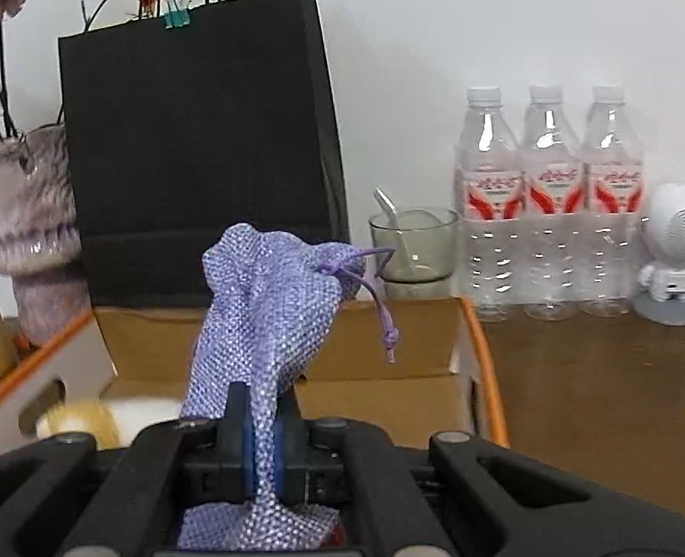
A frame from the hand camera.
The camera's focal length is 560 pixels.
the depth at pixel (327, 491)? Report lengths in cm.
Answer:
9.2 cm
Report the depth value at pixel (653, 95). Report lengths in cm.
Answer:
50.3 cm
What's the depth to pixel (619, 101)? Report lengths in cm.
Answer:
47.7 cm
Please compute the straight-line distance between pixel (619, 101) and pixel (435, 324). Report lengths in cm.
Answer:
28.3 cm
